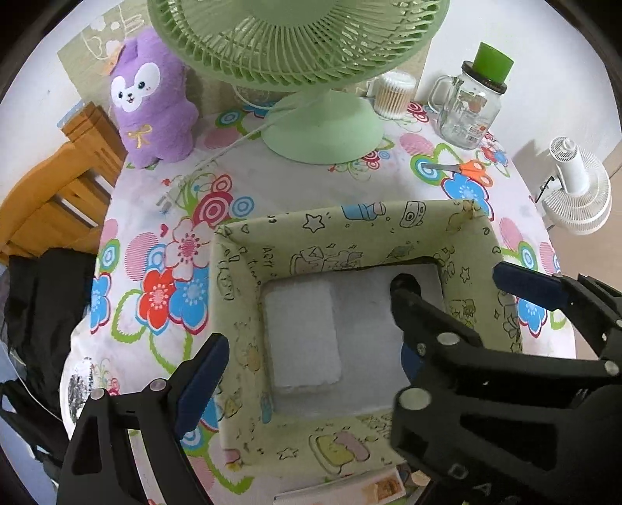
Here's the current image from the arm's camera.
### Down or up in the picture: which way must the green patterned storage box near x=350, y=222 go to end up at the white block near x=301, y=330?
down

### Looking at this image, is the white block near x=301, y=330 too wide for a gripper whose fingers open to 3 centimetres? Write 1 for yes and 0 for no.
1

